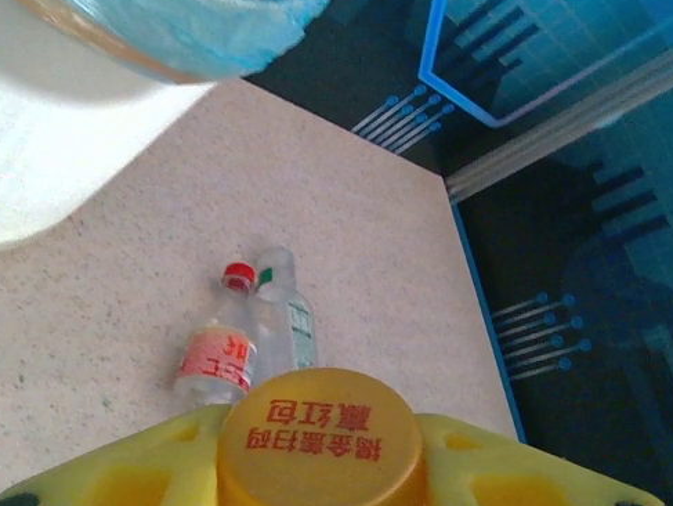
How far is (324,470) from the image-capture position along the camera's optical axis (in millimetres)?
77

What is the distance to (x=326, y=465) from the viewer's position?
0.254ft

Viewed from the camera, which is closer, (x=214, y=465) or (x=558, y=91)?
(x=214, y=465)

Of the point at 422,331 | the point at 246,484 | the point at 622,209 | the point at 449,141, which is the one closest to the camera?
the point at 246,484

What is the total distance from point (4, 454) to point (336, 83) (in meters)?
0.59

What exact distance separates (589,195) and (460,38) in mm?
345

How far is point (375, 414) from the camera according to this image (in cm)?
8.6

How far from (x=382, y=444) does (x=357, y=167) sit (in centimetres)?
75.6

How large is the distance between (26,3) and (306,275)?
47.9cm

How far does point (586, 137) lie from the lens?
888mm

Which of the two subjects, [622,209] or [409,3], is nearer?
[409,3]

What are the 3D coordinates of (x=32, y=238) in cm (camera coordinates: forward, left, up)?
(40.3, 23.4, 1.1)

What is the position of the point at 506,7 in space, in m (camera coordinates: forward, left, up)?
(0.675, -0.213, 0.308)

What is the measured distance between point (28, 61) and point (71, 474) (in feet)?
0.66

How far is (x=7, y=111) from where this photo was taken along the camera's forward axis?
238mm

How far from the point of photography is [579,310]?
85.1 centimetres

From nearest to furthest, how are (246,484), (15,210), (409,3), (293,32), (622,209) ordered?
(246,484) < (293,32) < (15,210) < (409,3) < (622,209)

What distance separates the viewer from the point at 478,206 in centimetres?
101.3

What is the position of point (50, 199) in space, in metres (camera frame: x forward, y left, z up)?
(0.336, 0.183, 0.034)

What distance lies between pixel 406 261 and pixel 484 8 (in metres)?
0.36

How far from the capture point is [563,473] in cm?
7.0

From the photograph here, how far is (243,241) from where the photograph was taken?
1.924 feet

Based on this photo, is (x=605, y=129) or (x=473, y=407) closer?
(x=473, y=407)
